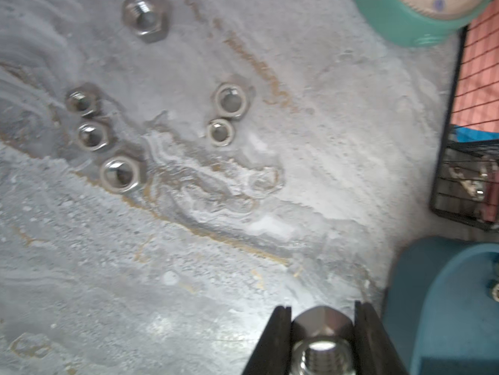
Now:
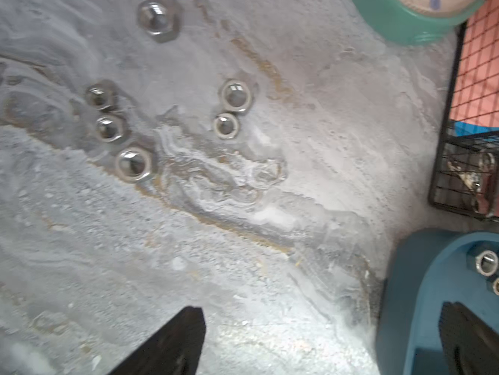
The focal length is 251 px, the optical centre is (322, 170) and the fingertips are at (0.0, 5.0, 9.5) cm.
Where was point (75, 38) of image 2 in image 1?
[53, 37]
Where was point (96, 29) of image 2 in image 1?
[76, 28]
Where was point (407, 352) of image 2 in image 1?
[413, 362]
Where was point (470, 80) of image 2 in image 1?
[473, 85]
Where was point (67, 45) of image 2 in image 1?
[44, 44]
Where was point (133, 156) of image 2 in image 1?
[120, 165]
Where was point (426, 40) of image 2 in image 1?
[428, 43]
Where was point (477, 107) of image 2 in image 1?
[481, 113]
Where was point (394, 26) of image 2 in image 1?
[395, 28]
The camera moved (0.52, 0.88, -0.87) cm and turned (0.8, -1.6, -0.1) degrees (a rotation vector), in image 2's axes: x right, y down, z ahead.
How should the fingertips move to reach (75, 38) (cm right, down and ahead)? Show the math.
Same point in image 1: (53, 37)
Lens distortion: small
With the camera's turn undone = (53, 37) rotated by (-0.8, 1.6, 0.1) degrees = (70, 45)
Shift in y = 45 − 38 = 7 px, too small to triangulate
Estimated depth ≈ 18.0 cm
Right of the camera ≈ -17.8 cm
Down from the camera ≈ -8.9 cm
Offset = (right, down, depth) − fingertips = (-17.8, -8.9, 18.0) − (0.0, 5.0, 9.5) = (-17.8, -13.9, 8.5) cm
Would the fingertips close on that exact spot? no
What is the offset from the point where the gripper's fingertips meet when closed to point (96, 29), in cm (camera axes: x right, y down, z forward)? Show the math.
Same point in image 1: (76, 28)
Lens distortion: small
With the camera's turn undone = (76, 28) rotated by (-0.8, 1.6, 0.1) degrees = (91, 36)
Shift in y = 36 − 29 = 7 px, too small to triangulate
Estimated depth ≈ 18.2 cm
Right of the camera ≈ -16.4 cm
Down from the camera ≈ -9.6 cm
Offset = (right, down, depth) − fingertips = (-16.4, -9.6, 18.2) − (0.0, 5.0, 9.5) = (-16.4, -14.6, 8.7) cm
Would the fingertips close on that exact spot? no
